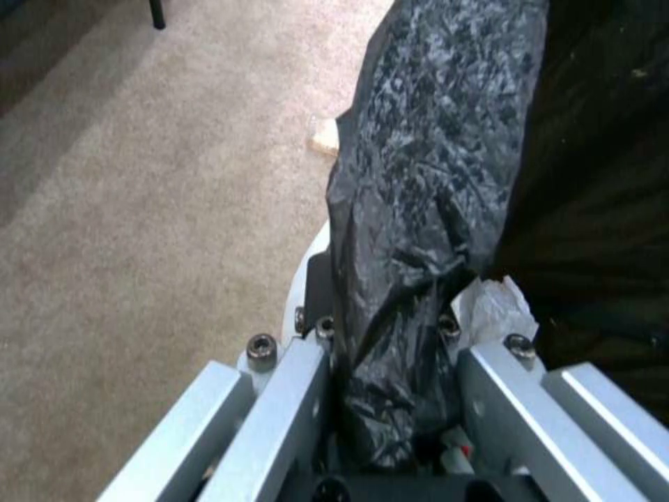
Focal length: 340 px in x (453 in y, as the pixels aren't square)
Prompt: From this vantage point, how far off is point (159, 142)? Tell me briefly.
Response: Its depth is about 61.9 cm.

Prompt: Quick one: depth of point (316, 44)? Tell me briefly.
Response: That's 85.4 cm.

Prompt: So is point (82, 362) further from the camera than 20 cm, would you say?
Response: yep

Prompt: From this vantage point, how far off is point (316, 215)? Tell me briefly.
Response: Somewhere near 60.9 cm.

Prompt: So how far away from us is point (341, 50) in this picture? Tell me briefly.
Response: Roughly 86.1 cm.

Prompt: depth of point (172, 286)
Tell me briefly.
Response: Looks like 50.1 cm.

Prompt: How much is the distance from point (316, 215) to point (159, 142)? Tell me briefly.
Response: Somewhere around 30.3 cm.

